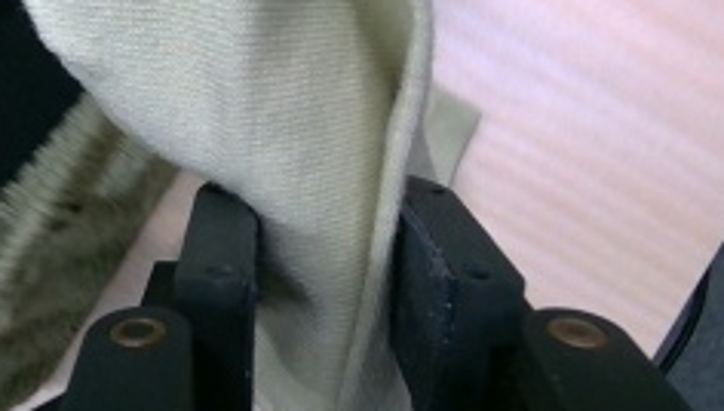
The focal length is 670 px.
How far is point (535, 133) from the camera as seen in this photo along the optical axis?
0.28 meters

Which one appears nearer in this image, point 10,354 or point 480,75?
point 10,354

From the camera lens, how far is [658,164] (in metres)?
0.28

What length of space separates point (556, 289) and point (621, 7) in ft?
0.38

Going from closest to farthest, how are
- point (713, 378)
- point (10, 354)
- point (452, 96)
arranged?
1. point (10, 354)
2. point (452, 96)
3. point (713, 378)

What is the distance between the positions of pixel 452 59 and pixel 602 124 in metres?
0.07

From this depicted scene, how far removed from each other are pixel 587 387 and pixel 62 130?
23.8 centimetres

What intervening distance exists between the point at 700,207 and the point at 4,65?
0.28 meters

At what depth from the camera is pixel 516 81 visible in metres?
0.28

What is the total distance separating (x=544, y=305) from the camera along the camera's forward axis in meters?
0.28

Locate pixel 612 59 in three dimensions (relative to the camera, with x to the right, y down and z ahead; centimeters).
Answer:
(9.9, -5.9, 28.3)

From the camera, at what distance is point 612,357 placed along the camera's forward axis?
73 mm

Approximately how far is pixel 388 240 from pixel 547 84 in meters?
0.21

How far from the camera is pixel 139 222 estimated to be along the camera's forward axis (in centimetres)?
24.8

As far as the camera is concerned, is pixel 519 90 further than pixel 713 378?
No

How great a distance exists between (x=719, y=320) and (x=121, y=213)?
981mm

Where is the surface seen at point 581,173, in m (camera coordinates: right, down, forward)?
(0.086, -0.013, 0.282)

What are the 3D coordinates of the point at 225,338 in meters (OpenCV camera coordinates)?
(-0.016, 0.015, 0.075)

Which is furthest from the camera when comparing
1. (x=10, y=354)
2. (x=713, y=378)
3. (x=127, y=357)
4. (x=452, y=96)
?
(x=713, y=378)

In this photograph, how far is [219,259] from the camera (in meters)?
0.08

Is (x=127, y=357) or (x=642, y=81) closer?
(x=127, y=357)

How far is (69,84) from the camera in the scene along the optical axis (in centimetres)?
25.3

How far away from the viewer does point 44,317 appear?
0.20 meters
